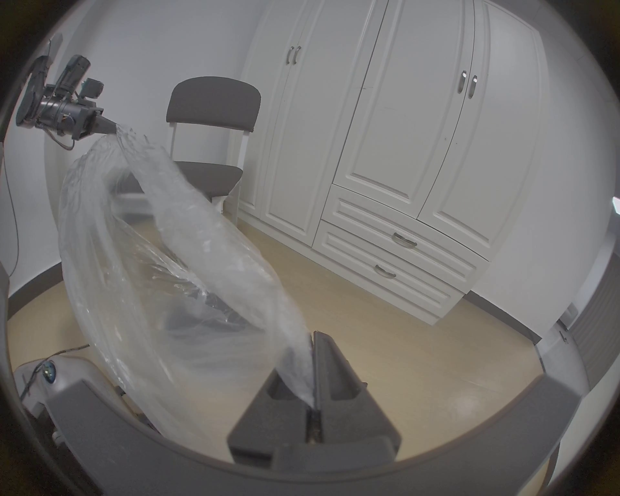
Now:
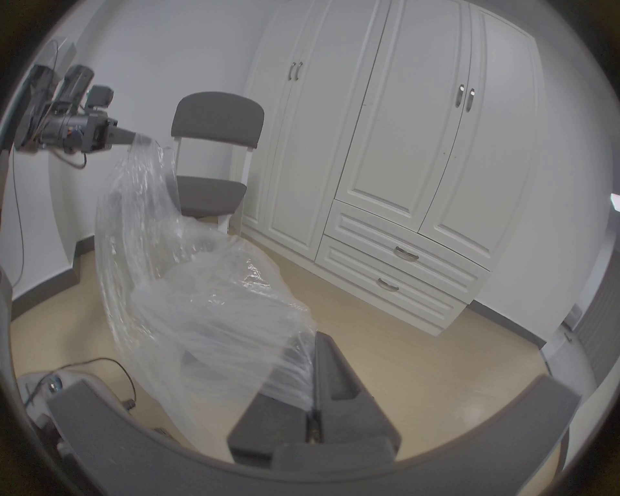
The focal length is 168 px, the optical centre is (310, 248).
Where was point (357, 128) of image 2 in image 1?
[357, 112]
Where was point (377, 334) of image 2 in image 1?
[373, 320]
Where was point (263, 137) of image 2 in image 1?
[260, 121]
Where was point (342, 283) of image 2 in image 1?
[339, 269]
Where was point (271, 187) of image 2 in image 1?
[268, 172]
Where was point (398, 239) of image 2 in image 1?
[396, 225]
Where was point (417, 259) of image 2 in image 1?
[415, 246]
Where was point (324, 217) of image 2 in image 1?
[322, 202]
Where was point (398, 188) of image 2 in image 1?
[397, 173]
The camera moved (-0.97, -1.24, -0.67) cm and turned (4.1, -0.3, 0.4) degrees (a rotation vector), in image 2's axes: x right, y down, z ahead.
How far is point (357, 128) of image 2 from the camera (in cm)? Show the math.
Same point in image 1: (357, 112)
Lens distortion: too large to triangulate
Depth ≈ 60.6 cm
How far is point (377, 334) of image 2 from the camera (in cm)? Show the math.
Same point in image 1: (373, 320)
Lens distortion: too large to triangulate
Depth ≈ 68.1 cm
